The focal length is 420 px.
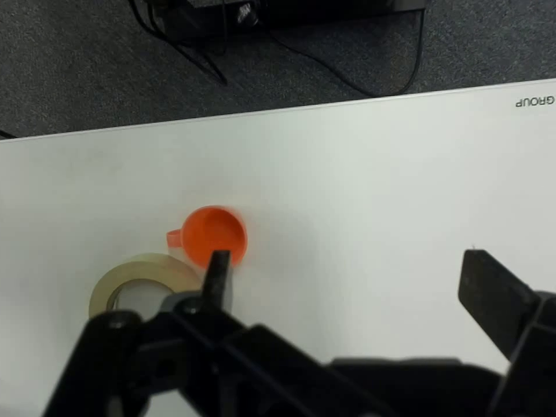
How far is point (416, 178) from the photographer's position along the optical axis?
1.241ft

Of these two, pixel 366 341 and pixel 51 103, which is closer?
pixel 366 341

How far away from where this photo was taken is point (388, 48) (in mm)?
1075

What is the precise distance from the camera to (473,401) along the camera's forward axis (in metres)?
0.086

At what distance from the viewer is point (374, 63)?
108.4 cm

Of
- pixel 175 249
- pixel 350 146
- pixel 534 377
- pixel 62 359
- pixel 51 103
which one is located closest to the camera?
pixel 534 377

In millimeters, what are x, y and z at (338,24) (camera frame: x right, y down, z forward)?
(151, -462, 1072)

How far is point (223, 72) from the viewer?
3.673 feet

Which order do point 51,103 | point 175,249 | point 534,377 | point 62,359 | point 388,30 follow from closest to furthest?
point 534,377 < point 175,249 < point 62,359 < point 388,30 < point 51,103

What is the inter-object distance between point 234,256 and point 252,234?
0.088 feet

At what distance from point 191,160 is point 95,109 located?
0.927 metres

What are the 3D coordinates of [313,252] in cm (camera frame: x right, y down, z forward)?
(3.3, 4.1, 39.8)

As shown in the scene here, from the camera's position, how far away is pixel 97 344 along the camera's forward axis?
0.320ft

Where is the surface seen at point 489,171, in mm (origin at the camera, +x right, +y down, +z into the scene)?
(181, -32, 372)

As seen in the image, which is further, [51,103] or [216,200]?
[51,103]

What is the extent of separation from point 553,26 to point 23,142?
3.818 feet

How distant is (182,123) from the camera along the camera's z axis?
38.2cm

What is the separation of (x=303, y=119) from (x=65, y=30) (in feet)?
3.463

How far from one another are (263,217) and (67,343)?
0.247 meters

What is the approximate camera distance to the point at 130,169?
39.6cm

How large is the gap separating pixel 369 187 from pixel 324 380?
1.032 ft

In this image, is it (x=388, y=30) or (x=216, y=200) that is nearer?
(x=216, y=200)

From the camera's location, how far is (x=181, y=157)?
1.278 ft
